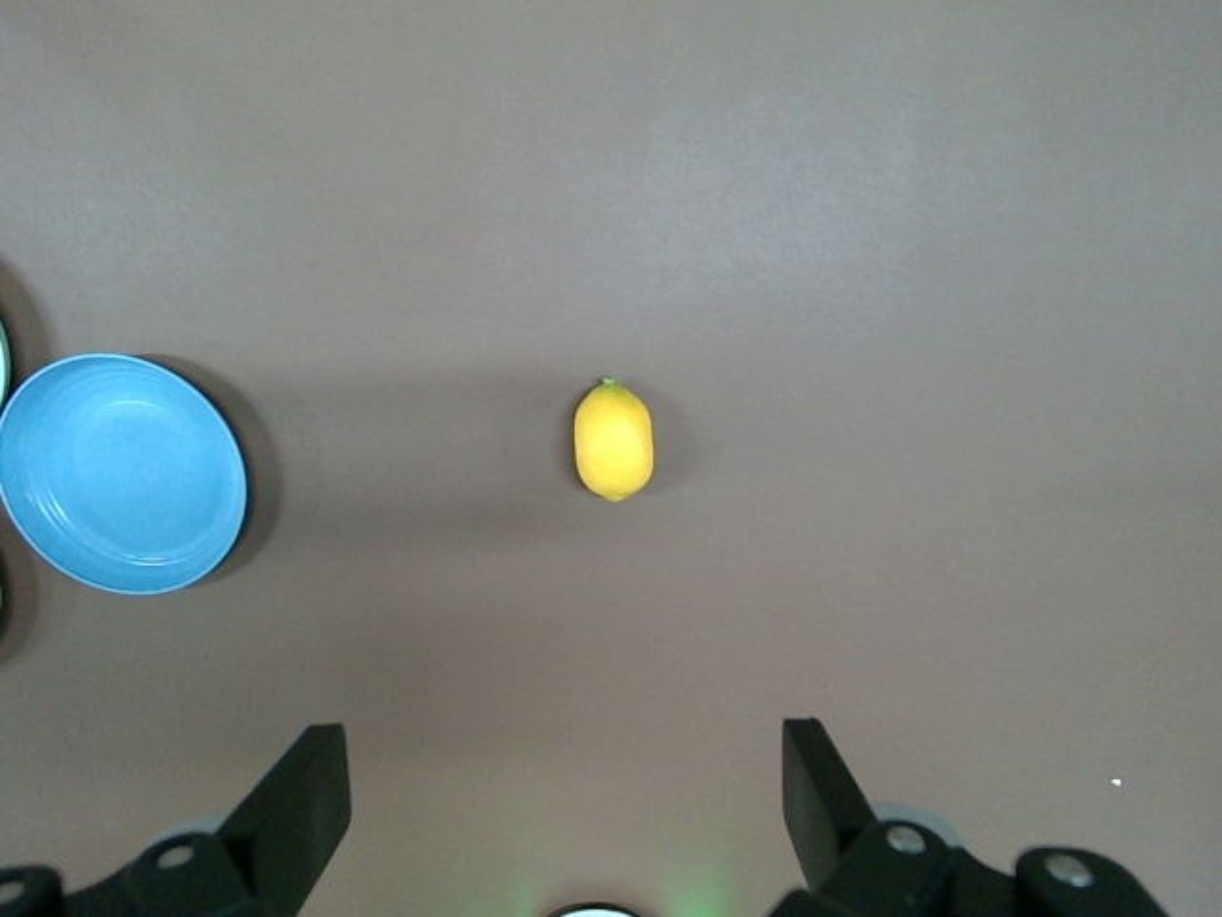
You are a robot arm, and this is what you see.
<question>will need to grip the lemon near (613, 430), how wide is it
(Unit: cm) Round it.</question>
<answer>6 centimeters.</answer>
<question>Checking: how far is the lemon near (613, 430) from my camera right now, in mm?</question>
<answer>539 millimeters.</answer>
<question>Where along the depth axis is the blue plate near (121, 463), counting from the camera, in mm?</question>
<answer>596 millimeters.</answer>
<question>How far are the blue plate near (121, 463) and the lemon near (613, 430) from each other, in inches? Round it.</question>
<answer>16 inches.</answer>
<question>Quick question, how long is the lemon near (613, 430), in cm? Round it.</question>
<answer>9 centimeters.</answer>
